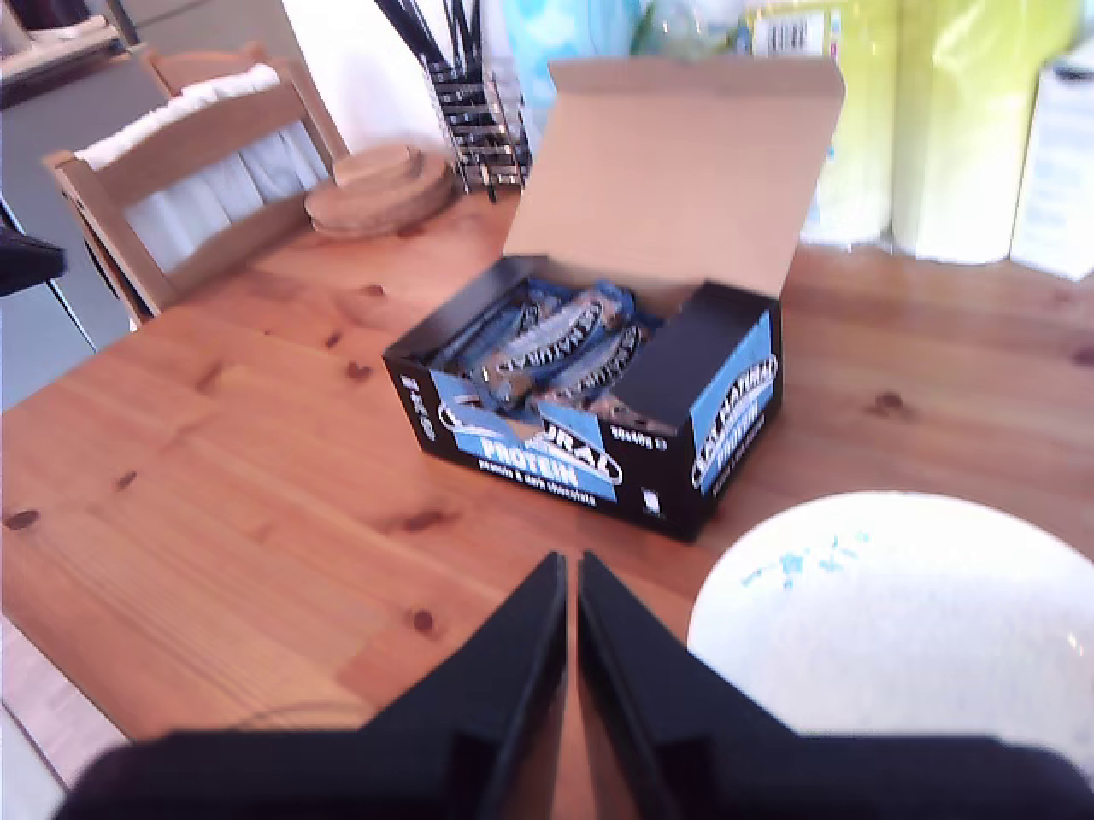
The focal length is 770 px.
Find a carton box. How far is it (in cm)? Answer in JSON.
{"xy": [670, 192], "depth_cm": 52.6}
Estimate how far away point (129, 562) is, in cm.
55.8
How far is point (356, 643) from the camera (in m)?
0.45
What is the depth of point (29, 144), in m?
2.08
